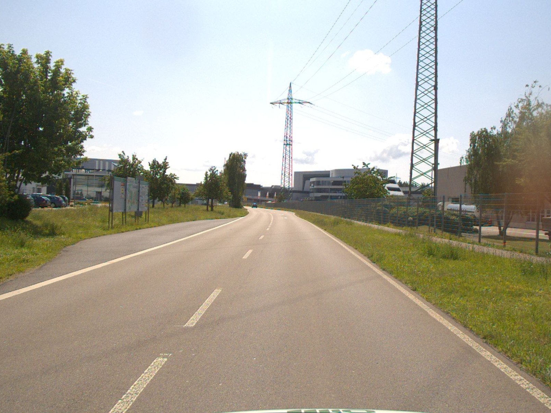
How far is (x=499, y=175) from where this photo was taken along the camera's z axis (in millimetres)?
43497

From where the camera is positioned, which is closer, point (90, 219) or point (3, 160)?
point (3, 160)

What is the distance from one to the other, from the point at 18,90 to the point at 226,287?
59.0 feet

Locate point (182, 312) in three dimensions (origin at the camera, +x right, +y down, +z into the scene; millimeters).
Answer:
(-1303, 1415, 7879)

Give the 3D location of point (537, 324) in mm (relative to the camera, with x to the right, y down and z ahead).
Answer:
(3289, 1408, 6838)

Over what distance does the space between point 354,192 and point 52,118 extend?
43.8 m

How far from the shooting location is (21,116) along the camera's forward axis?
77.7ft

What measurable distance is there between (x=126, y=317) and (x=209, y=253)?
9.68m

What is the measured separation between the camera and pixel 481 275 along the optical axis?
11471mm

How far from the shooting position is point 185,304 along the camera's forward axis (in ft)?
28.0

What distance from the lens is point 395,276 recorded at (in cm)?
1207

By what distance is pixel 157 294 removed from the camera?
31.0 feet

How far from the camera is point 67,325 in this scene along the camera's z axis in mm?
7016

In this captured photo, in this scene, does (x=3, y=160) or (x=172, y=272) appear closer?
(x=172, y=272)

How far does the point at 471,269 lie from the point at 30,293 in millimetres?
9298

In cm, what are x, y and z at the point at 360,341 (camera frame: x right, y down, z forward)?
(97, 147, 631)

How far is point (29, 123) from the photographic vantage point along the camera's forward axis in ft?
75.8

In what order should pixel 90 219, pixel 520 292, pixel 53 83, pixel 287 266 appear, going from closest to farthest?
pixel 520 292 < pixel 287 266 < pixel 53 83 < pixel 90 219

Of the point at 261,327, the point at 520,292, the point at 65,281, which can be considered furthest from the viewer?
the point at 65,281

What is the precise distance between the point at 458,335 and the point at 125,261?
10.1 m

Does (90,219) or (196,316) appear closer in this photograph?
(196,316)

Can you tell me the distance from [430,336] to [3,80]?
2132 cm

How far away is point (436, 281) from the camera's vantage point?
10861mm
